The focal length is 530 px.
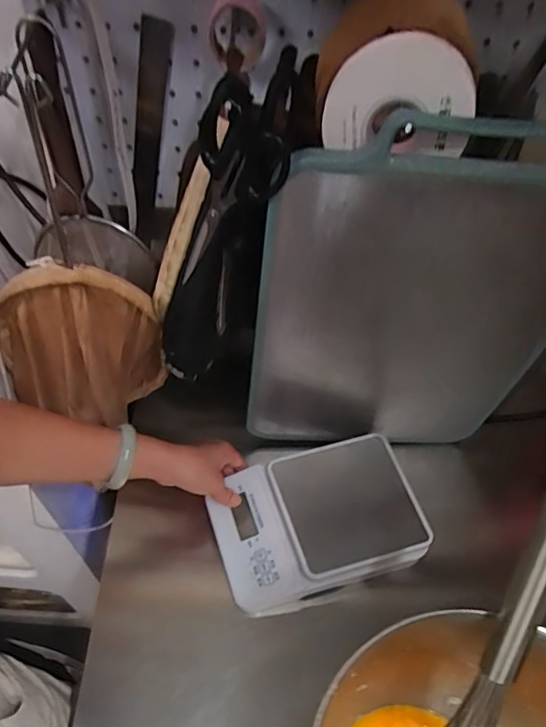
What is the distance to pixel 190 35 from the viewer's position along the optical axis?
0.550 m

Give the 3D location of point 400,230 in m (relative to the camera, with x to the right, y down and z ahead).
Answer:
(0.096, -0.090, 0.457)

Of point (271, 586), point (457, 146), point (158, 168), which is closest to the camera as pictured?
point (457, 146)

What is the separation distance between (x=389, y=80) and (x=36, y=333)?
0.391m

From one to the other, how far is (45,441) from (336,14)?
1.402 ft

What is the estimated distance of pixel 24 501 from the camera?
0.649m

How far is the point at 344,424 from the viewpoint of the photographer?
663mm

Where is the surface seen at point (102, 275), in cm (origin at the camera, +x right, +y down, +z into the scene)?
(-16.5, -7.1, 53.8)

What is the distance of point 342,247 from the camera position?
18.45 inches

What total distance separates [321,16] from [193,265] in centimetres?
22.6

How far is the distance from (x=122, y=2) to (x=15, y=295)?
26.4 centimetres

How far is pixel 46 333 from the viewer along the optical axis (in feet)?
1.872

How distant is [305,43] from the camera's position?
555mm

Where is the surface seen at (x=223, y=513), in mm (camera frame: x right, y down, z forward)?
(-59, 181, 586)

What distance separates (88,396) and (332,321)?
11.16 inches

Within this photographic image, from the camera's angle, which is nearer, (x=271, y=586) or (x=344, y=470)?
(x=271, y=586)

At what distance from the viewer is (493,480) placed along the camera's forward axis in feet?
2.304

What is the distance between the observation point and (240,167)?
42.1 centimetres

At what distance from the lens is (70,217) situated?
57.3 cm

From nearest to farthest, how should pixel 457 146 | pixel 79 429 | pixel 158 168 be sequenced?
pixel 457 146 → pixel 79 429 → pixel 158 168

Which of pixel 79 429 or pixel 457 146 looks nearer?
pixel 457 146

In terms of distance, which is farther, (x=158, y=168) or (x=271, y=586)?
(x=158, y=168)

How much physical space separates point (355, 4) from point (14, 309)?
399mm
